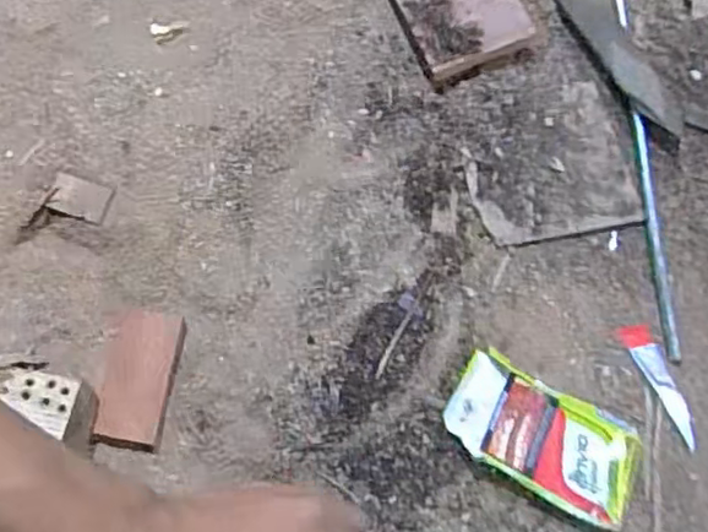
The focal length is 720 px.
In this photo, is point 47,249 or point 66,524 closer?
point 66,524

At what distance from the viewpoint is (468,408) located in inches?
17.29

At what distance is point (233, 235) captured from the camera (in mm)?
463

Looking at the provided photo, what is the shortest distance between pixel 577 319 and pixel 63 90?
37.5 cm

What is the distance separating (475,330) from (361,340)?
72 millimetres

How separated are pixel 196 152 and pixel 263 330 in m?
0.129

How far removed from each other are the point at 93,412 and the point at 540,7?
0.410m

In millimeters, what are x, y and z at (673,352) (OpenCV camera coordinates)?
(196, 52, 467)

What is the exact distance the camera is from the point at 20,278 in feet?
1.441

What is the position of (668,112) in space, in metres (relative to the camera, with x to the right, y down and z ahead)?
(0.216, -0.107, 0.513)

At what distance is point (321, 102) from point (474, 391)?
21.7 centimetres

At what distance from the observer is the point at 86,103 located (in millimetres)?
479

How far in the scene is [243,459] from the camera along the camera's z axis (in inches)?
16.77

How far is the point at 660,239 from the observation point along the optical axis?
49.1 centimetres

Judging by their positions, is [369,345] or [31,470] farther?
[369,345]

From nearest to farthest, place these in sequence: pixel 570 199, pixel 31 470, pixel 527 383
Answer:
pixel 31 470, pixel 527 383, pixel 570 199

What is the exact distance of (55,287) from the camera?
0.442m

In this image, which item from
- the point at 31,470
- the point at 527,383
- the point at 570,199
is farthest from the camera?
the point at 570,199

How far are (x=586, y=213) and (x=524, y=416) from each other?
0.144 m

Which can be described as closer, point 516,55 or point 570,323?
point 570,323

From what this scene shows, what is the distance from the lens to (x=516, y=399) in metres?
0.435

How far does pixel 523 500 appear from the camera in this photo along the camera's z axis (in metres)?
0.433

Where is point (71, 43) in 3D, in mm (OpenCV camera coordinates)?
(-201, -158, 492)
